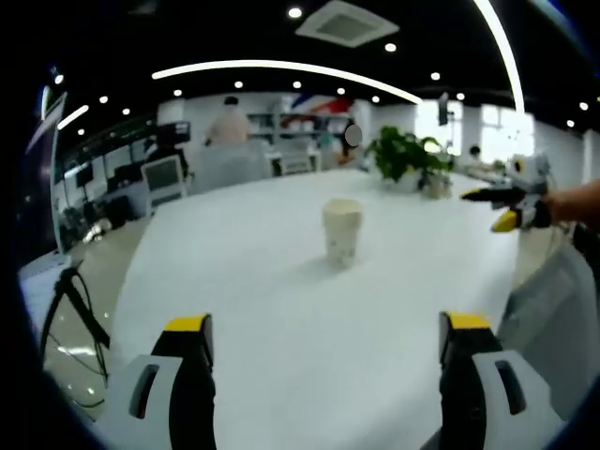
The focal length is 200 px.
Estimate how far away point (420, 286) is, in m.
0.306
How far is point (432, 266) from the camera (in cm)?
35.4
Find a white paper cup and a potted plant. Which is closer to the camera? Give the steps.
White paper cup: pixel (342, 215), depth ~ 31.1 cm
Potted plant: pixel (403, 161), depth ~ 75.6 cm
Comparison: 31.1 < 75.6
Answer: white paper cup
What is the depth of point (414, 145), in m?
0.703
